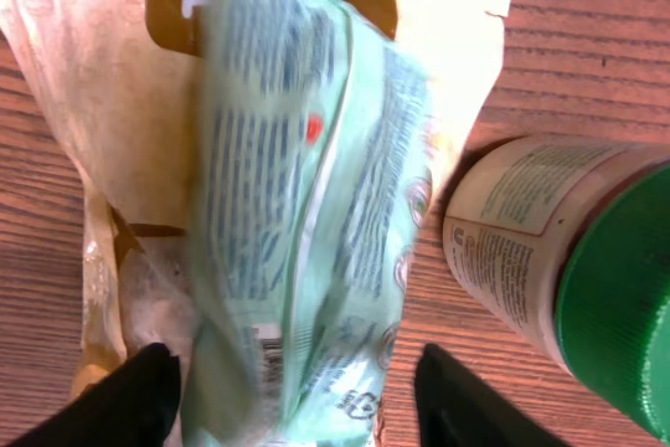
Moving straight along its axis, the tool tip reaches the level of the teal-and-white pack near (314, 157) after 0.02 m.
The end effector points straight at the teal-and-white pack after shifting 0.01 m to the right and 0.04 m up.
